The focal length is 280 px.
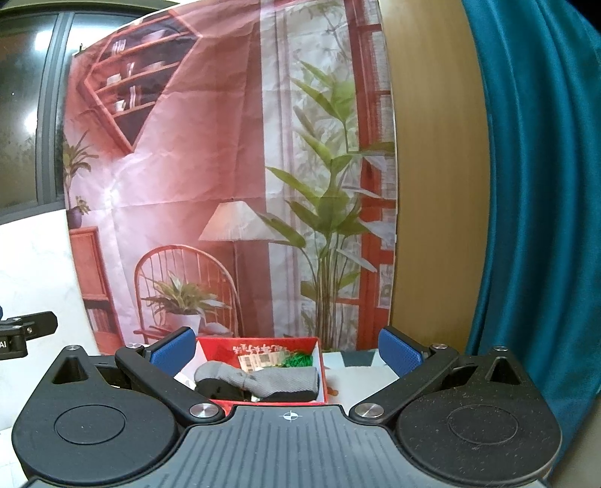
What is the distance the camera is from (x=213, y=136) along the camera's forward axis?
78.8 cm

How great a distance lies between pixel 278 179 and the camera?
32.00 inches

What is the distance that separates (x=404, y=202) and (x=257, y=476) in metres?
0.86

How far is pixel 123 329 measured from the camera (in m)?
1.02

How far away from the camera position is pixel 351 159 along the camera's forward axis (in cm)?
77.6

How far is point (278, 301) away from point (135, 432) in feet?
2.90

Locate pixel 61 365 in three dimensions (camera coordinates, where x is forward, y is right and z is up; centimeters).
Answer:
(6.5, -7.4, -3.4)

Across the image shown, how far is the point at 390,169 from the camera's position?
2.530 ft

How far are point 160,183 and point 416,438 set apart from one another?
96.3cm

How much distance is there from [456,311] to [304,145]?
27.79 inches

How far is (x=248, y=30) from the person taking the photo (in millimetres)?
674

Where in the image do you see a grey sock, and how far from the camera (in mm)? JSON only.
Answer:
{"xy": [271, 379], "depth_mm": 517}

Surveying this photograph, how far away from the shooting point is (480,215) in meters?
0.68

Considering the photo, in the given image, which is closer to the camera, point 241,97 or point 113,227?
point 241,97

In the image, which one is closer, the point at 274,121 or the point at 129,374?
the point at 129,374

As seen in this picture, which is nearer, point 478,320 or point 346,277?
point 478,320

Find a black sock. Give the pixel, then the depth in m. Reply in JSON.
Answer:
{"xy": [218, 389], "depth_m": 0.536}

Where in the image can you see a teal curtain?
[541, 188]

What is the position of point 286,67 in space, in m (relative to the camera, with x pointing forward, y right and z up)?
(0.710, -0.001, 0.599)

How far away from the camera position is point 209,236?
0.88m

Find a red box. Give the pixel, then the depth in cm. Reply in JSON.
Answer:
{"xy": [323, 379], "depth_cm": 51.7}
